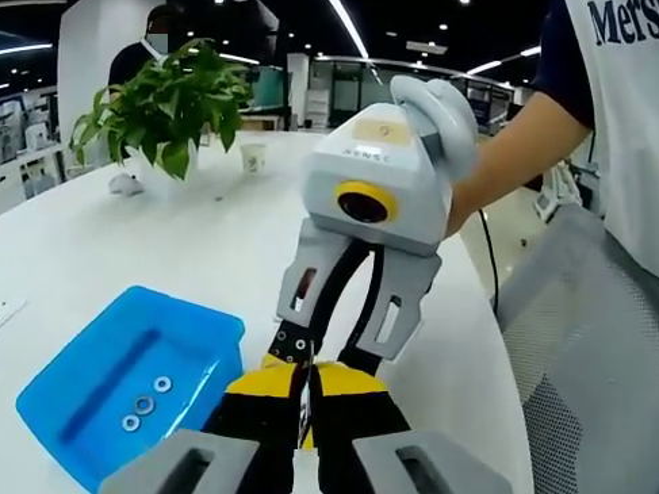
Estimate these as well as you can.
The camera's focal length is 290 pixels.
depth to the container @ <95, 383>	0.157 m
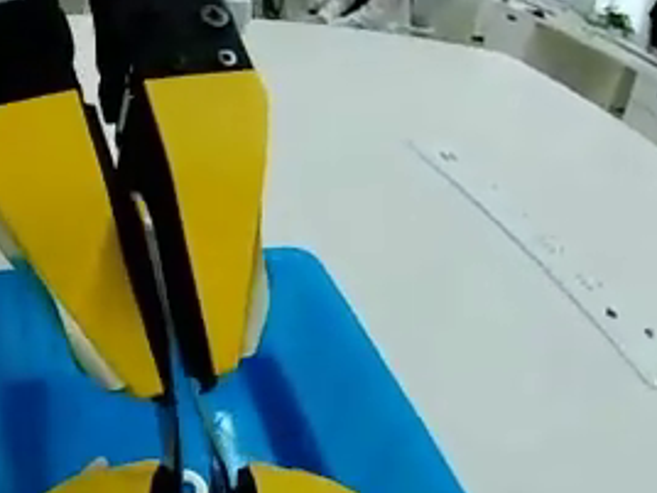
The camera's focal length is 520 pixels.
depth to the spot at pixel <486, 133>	0.532 m
